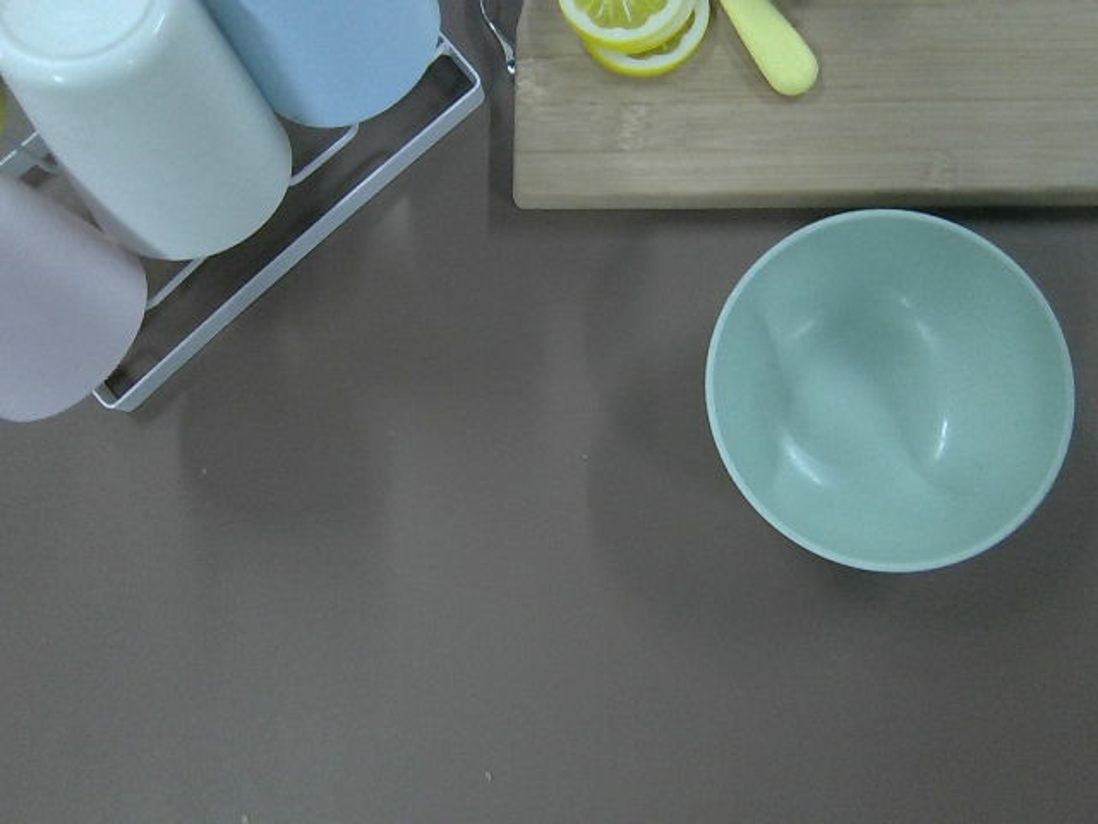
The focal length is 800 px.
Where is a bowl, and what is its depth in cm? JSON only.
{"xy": [889, 387], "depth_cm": 35.2}
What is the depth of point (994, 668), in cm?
33.8
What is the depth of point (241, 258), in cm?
38.0
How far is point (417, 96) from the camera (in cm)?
38.2
